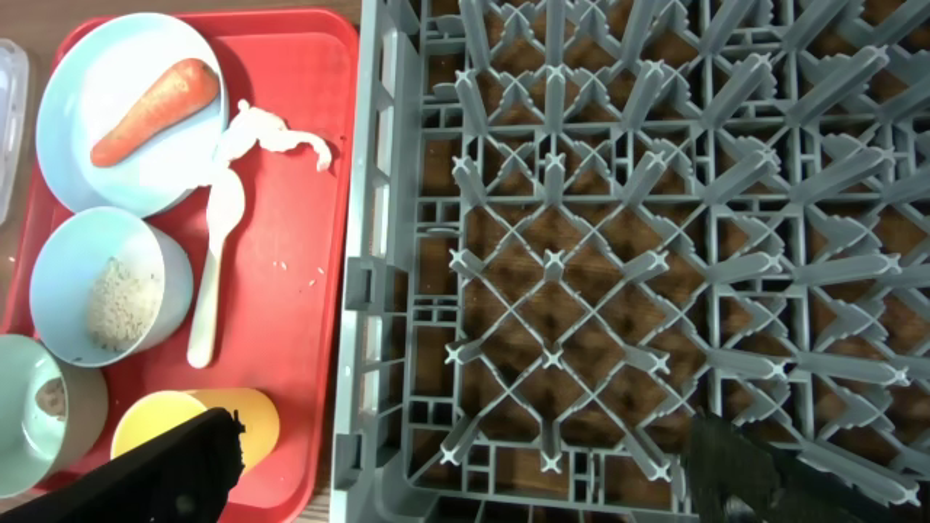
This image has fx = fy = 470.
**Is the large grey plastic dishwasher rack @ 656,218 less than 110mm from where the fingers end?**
nope

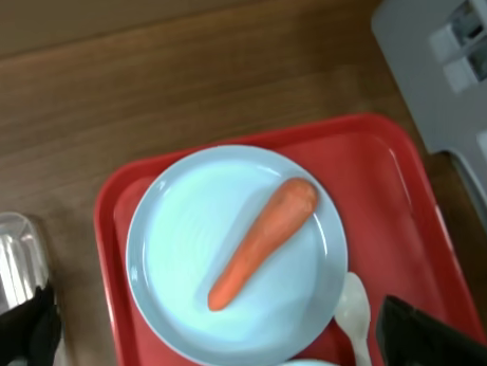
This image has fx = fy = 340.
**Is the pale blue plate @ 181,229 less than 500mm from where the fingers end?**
yep

